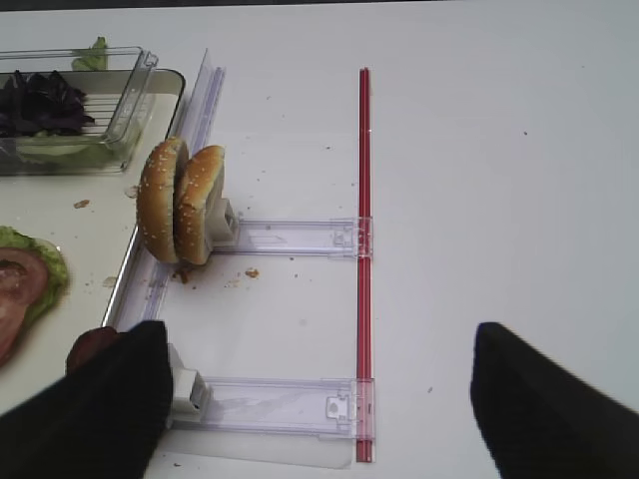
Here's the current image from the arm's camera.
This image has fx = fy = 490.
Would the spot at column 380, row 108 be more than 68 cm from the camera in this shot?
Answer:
no
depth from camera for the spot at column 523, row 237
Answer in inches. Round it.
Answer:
about 16 in
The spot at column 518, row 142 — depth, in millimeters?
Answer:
about 464 mm
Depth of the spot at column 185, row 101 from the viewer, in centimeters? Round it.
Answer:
about 52 cm
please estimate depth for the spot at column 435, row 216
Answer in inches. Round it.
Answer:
about 16 in
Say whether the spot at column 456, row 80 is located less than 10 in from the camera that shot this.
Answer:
no
